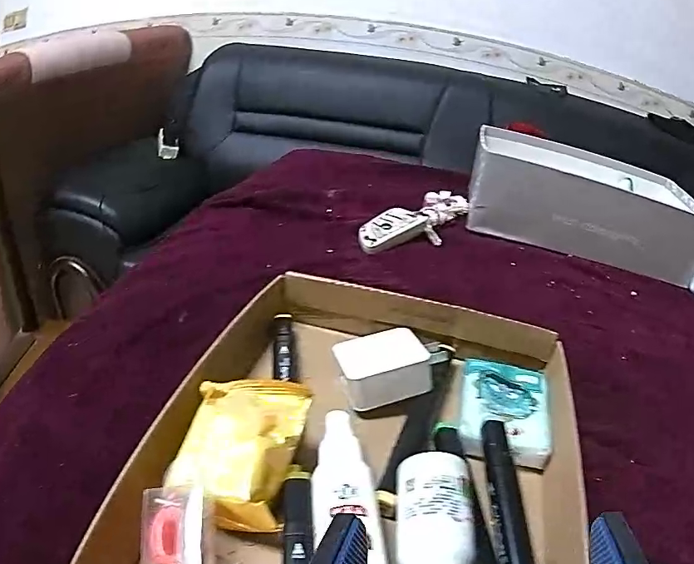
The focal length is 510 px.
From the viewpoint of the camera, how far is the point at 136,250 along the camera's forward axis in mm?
1195

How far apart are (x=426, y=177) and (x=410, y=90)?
0.883m

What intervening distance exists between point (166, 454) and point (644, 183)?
2.247ft

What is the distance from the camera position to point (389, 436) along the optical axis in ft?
0.885

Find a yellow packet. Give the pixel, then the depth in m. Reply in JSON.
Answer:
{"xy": [243, 451], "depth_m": 0.213}

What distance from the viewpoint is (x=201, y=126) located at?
1.519 metres

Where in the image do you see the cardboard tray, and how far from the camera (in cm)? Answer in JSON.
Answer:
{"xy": [576, 559], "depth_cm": 17.8}

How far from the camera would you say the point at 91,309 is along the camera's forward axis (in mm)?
354

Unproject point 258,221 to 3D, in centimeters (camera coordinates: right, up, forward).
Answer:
(-8.9, 6.2, 50.6)

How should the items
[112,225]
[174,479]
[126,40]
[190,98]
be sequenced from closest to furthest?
1. [174,479]
2. [112,225]
3. [126,40]
4. [190,98]

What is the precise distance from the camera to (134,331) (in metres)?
0.337

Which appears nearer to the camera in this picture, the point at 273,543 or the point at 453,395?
the point at 273,543

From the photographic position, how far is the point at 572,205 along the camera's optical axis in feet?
1.669

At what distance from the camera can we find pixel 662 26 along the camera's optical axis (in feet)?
4.453

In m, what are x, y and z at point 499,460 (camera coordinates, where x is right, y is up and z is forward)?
(0.075, -0.088, 0.234)

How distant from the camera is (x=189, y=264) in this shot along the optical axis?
42.2 centimetres

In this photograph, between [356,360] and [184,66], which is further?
[184,66]

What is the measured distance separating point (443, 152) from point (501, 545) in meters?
1.353

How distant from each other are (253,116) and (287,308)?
1305 mm
